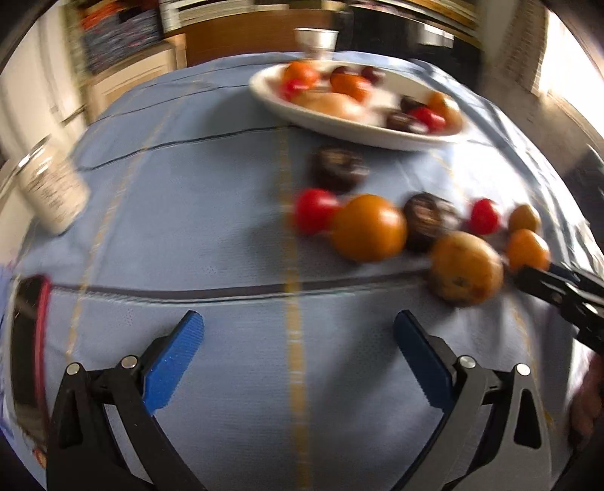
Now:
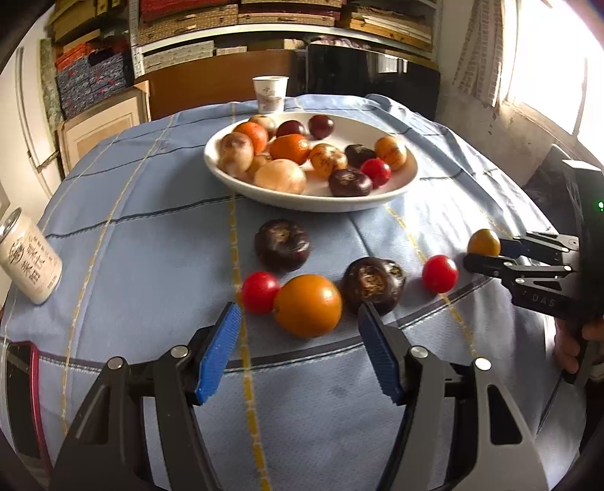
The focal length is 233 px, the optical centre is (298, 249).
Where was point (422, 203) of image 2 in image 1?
[469, 161]
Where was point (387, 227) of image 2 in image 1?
[437, 173]
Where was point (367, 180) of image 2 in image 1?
[421, 125]
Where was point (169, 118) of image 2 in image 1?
[209, 63]
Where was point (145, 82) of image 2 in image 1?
[177, 36]
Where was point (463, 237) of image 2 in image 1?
[506, 200]
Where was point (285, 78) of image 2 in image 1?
[331, 31]
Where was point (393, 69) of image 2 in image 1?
[437, 42]
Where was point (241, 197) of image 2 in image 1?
[291, 126]
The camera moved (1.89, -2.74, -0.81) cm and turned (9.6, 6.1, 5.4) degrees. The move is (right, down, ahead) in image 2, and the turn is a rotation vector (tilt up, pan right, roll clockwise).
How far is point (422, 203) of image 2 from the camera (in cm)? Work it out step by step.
Match in image 1: (469, 161)
Lens distortion: too large to triangulate
Depth ≈ 24.3 cm
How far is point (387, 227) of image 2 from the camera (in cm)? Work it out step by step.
Match in image 1: (437, 173)
Lens distortion: too large to triangulate
Depth ≈ 20.9 cm
